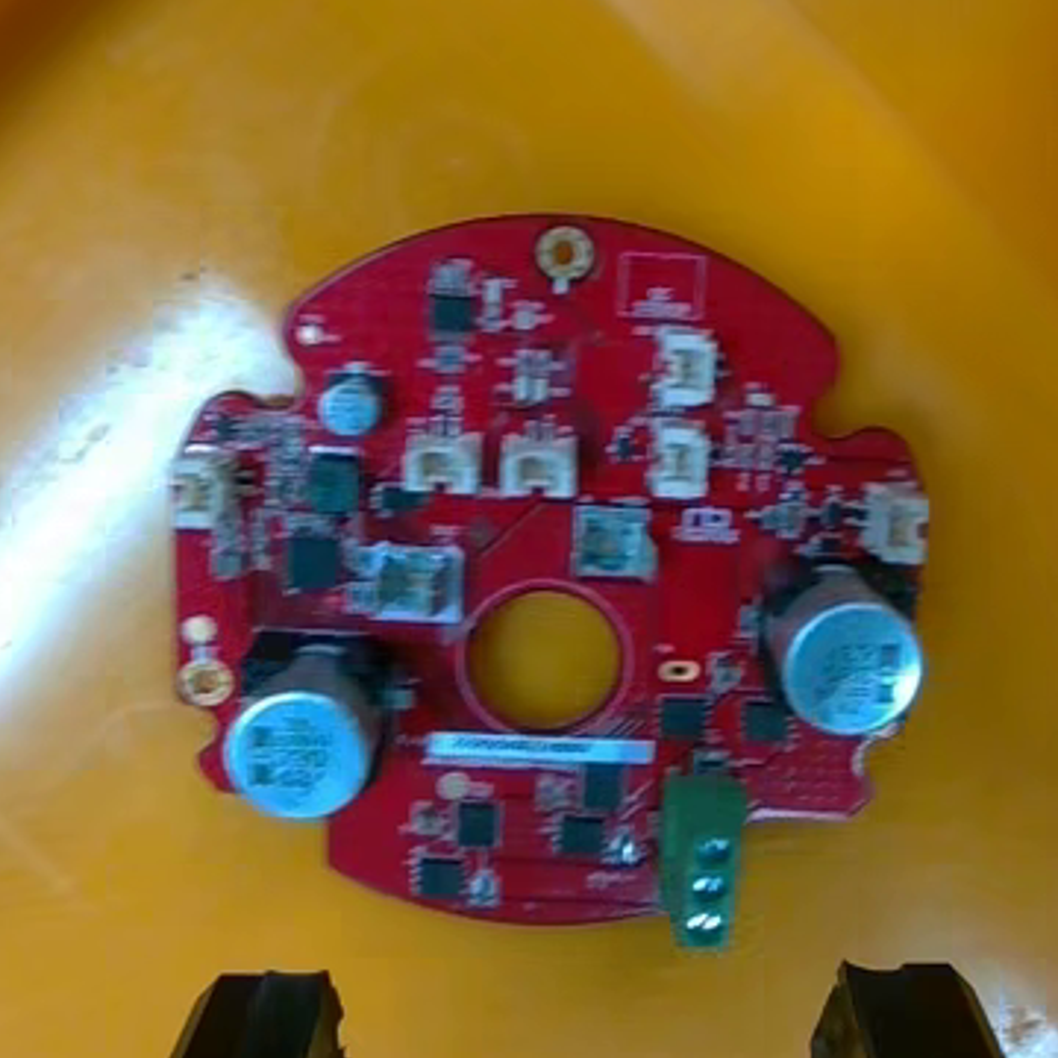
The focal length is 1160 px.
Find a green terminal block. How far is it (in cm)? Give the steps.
Position in the image: (697, 859)
Edge pixels: (686, 947), (709, 764)
Size in the image = √((709 - 686)² + (947 - 764)²) = 184 px
Actual size ≈ 2.2 cm
Depth = focal length × actual size / size in the image = 1160 × 2.2 / 184 = 13.9 cm
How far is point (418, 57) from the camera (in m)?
0.15
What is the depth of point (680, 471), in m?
0.13
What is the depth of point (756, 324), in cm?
13.5
